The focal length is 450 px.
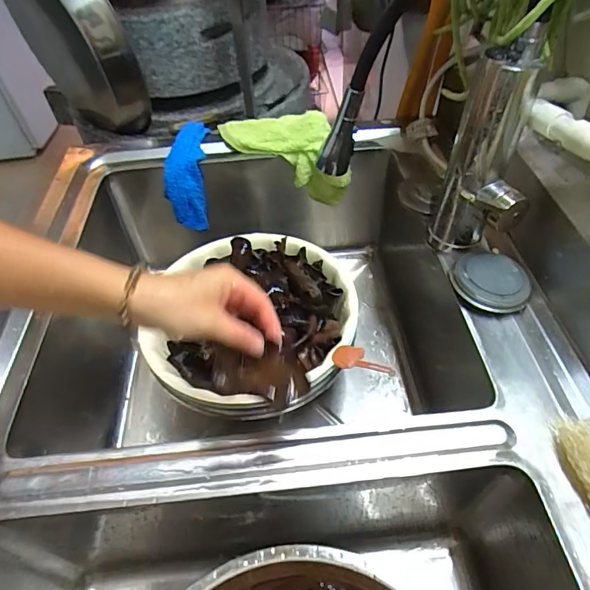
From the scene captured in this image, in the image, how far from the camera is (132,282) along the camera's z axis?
0.34 meters

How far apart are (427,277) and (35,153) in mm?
2235

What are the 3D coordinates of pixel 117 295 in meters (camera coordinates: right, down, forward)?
(-0.134, 0.000, 0.340)

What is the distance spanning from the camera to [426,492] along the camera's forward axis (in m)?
0.43

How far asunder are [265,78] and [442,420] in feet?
3.26

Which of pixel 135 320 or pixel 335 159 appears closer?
pixel 135 320

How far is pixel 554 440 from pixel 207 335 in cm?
30.8

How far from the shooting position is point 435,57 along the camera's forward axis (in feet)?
2.08

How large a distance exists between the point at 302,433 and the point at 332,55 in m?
2.30

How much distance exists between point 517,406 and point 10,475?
44.7 cm

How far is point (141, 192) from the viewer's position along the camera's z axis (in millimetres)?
725

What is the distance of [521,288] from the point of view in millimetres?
471

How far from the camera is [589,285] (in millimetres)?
494

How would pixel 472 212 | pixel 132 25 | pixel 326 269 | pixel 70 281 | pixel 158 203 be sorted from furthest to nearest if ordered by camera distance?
pixel 132 25, pixel 158 203, pixel 326 269, pixel 472 212, pixel 70 281

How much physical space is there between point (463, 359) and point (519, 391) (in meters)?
0.28

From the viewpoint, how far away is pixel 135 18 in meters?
0.90

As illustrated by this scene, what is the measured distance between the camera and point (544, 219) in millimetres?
502

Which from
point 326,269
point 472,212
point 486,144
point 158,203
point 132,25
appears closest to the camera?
point 486,144

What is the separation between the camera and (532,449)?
1.247 feet

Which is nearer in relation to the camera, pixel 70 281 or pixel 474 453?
pixel 70 281

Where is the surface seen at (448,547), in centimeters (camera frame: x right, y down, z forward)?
(17.9, 29.3, 52.5)

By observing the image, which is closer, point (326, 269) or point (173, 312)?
point (173, 312)

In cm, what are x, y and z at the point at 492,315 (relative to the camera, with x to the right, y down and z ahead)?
(20.9, 2.1, 47.3)
